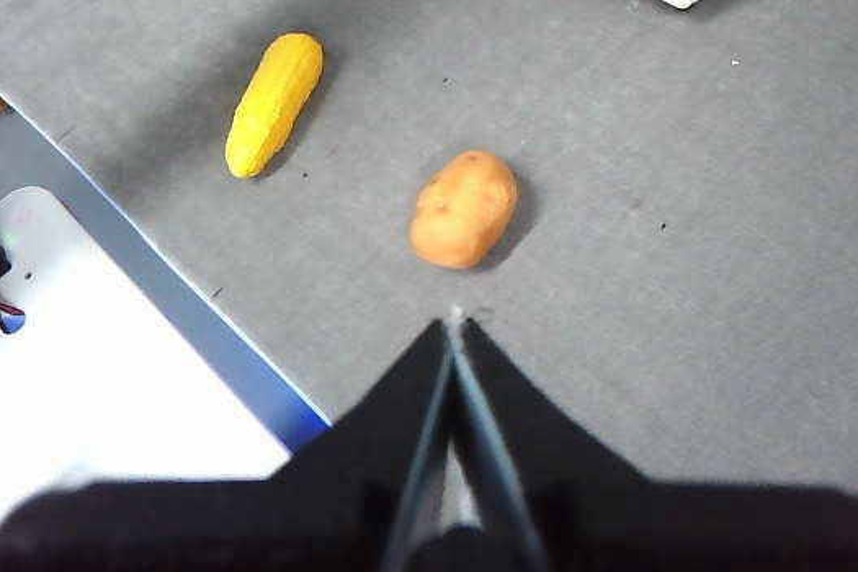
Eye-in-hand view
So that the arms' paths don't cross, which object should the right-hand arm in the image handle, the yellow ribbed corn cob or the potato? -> the potato
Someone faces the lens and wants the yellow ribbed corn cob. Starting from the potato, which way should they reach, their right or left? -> right
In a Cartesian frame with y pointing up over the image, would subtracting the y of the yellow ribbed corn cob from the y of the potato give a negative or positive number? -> negative
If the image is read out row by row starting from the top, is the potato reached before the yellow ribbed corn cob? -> no
